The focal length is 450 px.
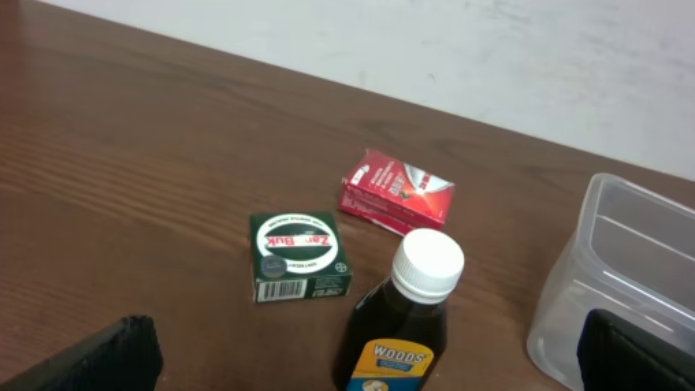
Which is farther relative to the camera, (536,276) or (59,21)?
(59,21)

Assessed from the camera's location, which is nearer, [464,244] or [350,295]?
[350,295]

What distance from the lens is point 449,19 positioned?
0.518 meters

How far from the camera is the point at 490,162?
51.5cm

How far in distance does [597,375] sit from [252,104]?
0.464 m

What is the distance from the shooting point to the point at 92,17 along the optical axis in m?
0.604

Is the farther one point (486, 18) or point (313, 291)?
point (486, 18)

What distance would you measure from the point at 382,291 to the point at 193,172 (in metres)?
0.236

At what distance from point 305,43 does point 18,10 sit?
14.80 inches

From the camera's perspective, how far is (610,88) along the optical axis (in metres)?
0.532

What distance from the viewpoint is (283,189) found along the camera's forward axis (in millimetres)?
394

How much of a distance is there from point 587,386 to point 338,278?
0.697 ft

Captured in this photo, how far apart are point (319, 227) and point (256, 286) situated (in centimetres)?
6.4

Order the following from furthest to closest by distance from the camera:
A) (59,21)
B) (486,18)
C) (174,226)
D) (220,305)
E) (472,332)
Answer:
(59,21)
(486,18)
(174,226)
(472,332)
(220,305)

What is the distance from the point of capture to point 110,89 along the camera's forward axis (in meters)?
0.465

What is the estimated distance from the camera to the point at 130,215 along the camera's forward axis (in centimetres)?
33.1

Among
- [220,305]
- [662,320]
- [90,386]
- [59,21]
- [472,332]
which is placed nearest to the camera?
[90,386]

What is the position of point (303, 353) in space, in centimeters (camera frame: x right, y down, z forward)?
(-2.7, 9.5, 27.2)

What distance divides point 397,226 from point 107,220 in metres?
0.218

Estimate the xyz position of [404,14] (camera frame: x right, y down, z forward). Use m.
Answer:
(0.068, -0.218, 0.524)

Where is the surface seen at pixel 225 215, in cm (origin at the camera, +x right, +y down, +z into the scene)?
(-9.6, 1.5, 35.2)

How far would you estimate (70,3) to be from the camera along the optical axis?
598 millimetres

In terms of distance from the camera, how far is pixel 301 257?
0.297 meters
